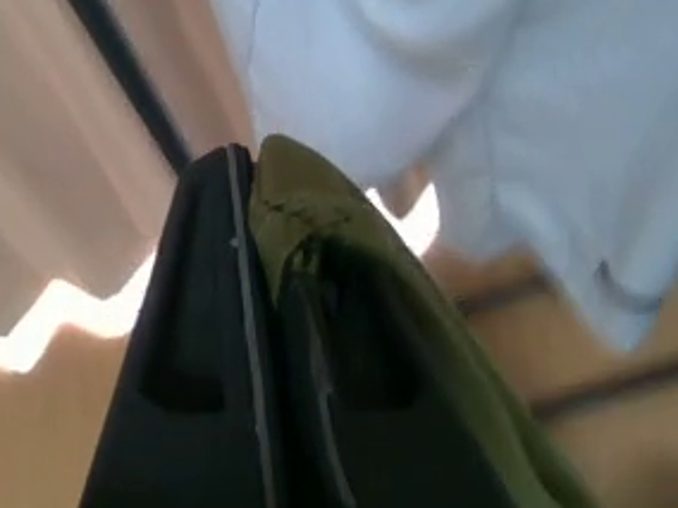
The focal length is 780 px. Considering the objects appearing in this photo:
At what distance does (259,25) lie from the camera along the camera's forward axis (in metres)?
0.674

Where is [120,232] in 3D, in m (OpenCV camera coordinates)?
(-0.321, -0.030, 1.105)

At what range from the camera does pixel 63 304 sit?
3.957 feet

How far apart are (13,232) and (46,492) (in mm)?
390

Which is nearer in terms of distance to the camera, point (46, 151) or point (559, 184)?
point (559, 184)

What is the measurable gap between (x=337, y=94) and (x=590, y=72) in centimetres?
23.2

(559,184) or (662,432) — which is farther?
(662,432)

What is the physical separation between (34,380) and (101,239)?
11.50 inches

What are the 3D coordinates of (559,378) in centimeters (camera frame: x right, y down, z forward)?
(25.3, 14.6, 99.3)

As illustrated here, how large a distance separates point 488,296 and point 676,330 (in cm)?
21.2

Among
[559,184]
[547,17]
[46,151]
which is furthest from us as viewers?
[46,151]

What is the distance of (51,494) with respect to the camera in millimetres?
1101

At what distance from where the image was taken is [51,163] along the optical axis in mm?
954

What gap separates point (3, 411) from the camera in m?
1.196

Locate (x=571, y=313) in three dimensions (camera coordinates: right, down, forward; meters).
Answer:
(0.278, 0.072, 1.031)

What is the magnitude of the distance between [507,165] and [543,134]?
66 mm

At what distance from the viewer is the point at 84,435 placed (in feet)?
3.735

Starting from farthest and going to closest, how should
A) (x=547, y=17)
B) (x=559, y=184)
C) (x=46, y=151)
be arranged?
(x=46, y=151) → (x=559, y=184) → (x=547, y=17)

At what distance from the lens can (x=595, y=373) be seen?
3.237ft

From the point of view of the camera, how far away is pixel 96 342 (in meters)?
1.223

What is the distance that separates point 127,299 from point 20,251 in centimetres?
20.2

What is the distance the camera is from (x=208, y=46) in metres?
0.871
